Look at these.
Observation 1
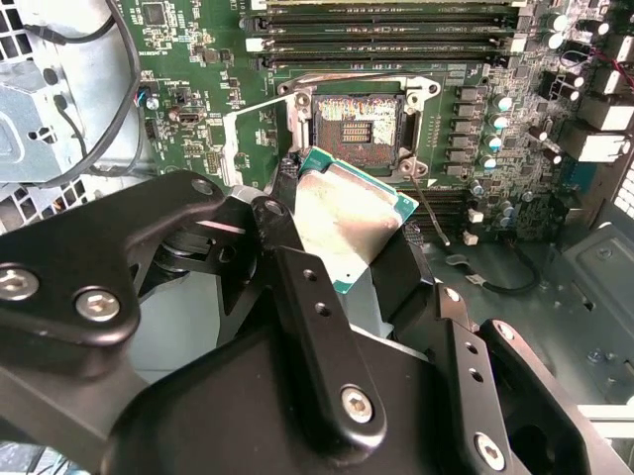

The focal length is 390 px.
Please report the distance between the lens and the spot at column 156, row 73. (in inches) 9.7
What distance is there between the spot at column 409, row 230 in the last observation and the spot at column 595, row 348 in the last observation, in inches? 6.2
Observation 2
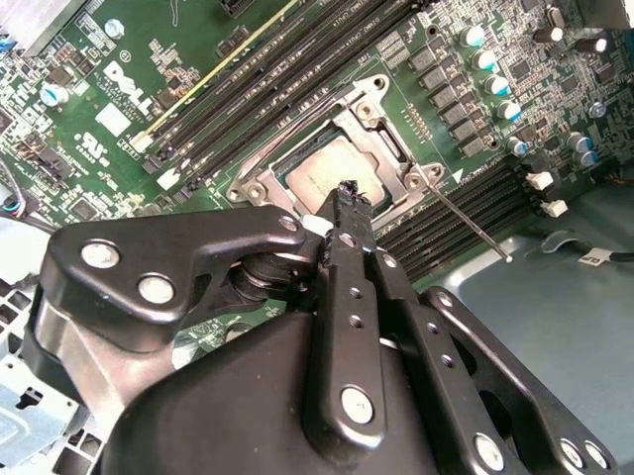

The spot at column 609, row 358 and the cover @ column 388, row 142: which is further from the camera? cover @ column 388, row 142
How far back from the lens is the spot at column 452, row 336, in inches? 4.3
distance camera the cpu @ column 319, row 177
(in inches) 8.0
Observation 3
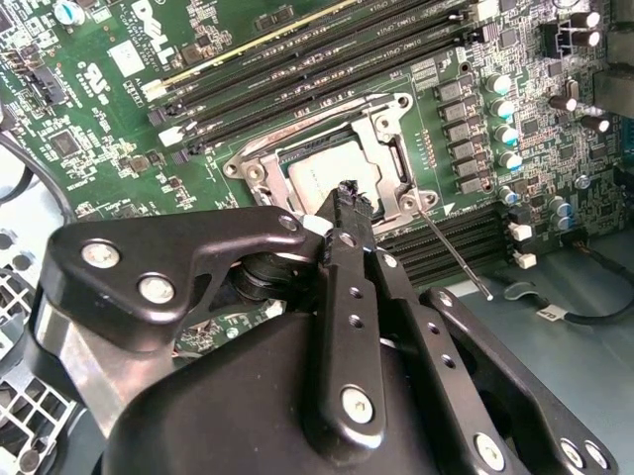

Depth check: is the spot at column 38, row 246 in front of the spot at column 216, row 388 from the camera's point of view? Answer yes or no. No
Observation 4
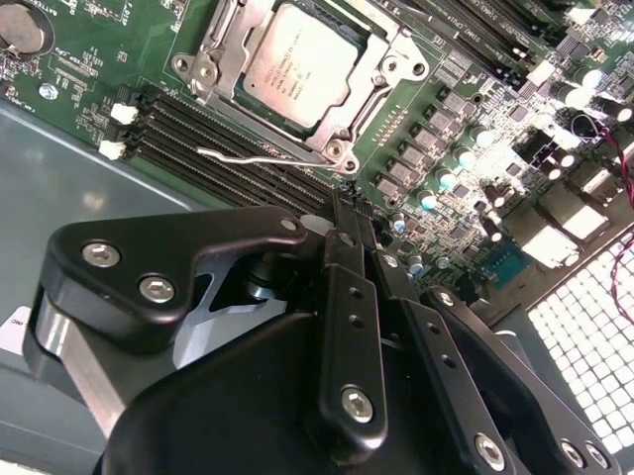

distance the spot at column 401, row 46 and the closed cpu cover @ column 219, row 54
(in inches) 3.2
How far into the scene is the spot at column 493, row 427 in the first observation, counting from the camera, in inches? 2.8
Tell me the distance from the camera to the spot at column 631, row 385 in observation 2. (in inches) 5.6
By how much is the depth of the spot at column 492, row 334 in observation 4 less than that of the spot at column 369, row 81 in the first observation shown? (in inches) 5.3
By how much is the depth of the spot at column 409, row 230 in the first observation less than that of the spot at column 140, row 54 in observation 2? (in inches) 1.4
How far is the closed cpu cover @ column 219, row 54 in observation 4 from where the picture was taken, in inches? 6.9
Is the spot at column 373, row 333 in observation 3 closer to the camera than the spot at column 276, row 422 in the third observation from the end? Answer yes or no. No
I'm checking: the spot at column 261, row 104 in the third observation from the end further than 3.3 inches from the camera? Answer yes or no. Yes
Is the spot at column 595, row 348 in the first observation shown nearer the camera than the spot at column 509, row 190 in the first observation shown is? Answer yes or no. Yes
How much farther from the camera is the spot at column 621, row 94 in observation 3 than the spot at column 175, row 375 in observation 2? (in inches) 4.4
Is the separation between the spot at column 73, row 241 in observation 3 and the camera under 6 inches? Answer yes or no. Yes
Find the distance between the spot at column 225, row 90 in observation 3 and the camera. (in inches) 7.3
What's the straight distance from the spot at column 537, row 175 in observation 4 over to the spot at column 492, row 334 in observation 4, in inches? 5.1
